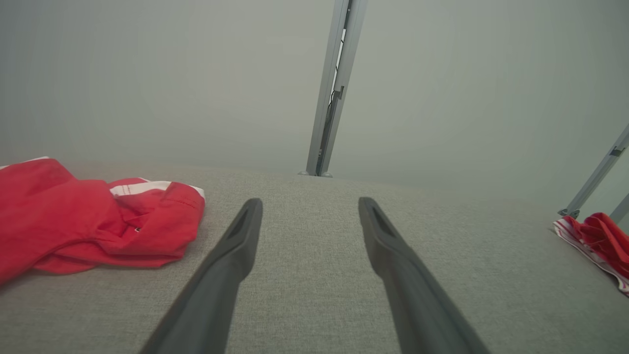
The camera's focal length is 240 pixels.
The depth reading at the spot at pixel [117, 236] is 21 centimeters.
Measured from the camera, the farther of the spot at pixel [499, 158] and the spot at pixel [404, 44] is the spot at pixel [499, 158].
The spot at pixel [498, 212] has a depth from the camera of 45 centimeters.
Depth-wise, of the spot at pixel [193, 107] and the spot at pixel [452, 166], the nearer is the spot at pixel [193, 107].
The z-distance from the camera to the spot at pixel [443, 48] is 62 centimeters.
